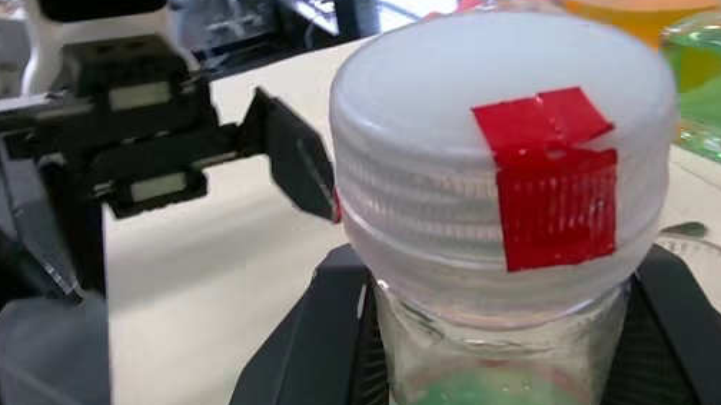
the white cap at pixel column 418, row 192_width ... 0.036 m
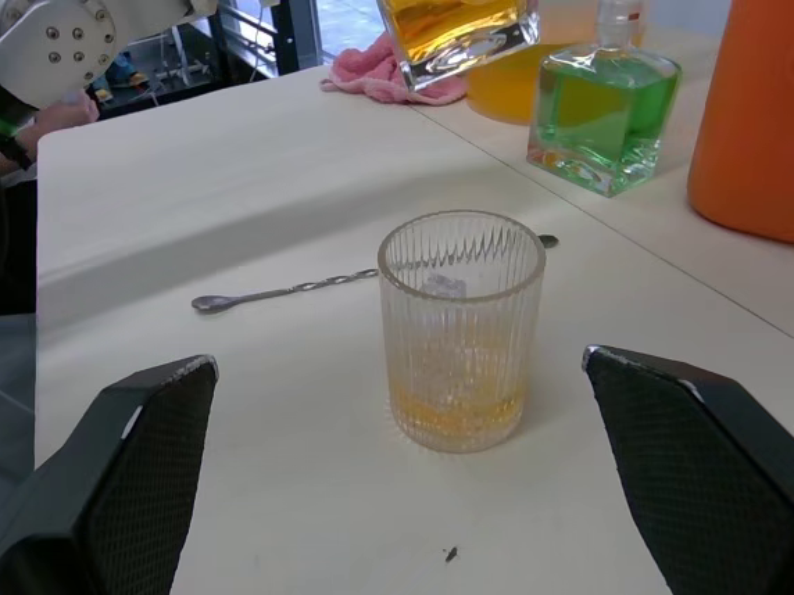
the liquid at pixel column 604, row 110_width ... 0.098 m
